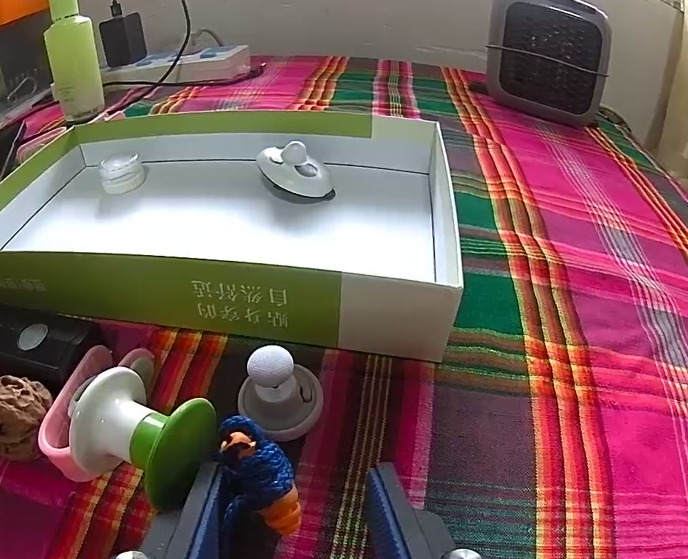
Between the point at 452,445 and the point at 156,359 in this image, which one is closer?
the point at 452,445

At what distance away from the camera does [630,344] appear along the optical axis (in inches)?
6.68

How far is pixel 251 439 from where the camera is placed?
9.6 centimetres

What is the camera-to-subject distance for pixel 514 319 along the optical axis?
17.6 centimetres

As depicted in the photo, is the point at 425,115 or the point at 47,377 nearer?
the point at 47,377

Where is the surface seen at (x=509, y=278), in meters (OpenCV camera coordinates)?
(0.075, -0.003, 0.196)

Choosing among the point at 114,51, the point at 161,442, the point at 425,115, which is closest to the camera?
the point at 161,442

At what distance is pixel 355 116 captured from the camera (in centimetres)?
24.7

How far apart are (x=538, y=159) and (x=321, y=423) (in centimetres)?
27.0

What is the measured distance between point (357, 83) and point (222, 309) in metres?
0.354

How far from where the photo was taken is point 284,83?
16.71 inches

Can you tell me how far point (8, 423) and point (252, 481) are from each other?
3.25 inches

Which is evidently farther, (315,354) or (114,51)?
(114,51)

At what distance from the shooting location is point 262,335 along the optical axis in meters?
0.159

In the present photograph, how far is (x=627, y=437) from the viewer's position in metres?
0.134

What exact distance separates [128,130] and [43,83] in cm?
49.4

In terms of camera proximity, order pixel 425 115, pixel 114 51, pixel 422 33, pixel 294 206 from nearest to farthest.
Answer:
pixel 294 206 → pixel 425 115 → pixel 114 51 → pixel 422 33

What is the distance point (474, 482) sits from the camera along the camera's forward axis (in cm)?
12.2

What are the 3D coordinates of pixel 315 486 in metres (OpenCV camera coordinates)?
(-0.008, 0.060, 0.120)

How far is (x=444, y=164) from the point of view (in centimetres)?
20.4

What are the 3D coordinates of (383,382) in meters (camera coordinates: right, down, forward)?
(0.014, 0.035, 0.149)

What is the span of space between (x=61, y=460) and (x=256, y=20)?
643 millimetres

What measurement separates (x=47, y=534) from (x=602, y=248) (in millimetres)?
288
